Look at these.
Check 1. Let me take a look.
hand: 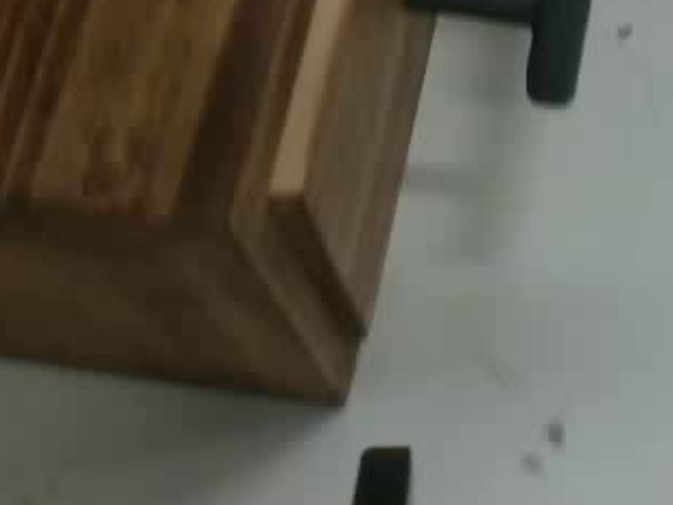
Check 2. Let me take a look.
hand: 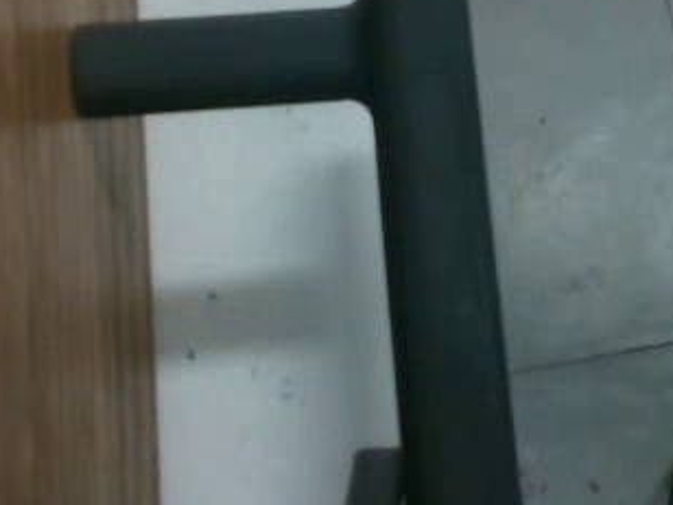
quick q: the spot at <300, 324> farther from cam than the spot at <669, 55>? no
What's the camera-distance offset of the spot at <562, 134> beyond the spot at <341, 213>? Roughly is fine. approximately 562 mm
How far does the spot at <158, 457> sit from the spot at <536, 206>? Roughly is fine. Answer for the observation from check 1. approximately 146 mm
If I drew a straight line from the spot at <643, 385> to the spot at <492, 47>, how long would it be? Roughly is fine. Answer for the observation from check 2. approximately 234 mm
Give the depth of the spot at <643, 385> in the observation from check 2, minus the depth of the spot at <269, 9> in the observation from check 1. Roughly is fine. 450 mm
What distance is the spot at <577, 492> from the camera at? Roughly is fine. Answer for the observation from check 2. approximately 759 mm
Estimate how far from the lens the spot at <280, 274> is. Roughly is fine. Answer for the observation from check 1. approximately 338 mm
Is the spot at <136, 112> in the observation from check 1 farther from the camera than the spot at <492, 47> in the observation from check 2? no
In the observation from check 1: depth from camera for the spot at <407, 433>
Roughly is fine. approximately 412 mm
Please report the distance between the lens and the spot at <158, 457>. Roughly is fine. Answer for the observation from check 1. approximately 424 mm
